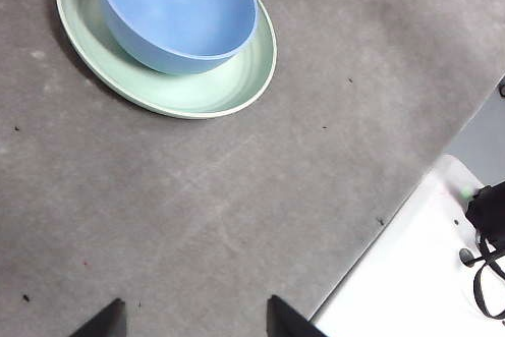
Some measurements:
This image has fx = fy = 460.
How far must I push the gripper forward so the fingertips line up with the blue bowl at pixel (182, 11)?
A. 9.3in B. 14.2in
B.
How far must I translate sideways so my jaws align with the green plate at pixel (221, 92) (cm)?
Right by 2.0cm.
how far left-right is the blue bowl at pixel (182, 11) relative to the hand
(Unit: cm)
Left by 1.5cm.
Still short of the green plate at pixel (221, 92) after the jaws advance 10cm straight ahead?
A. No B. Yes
B.
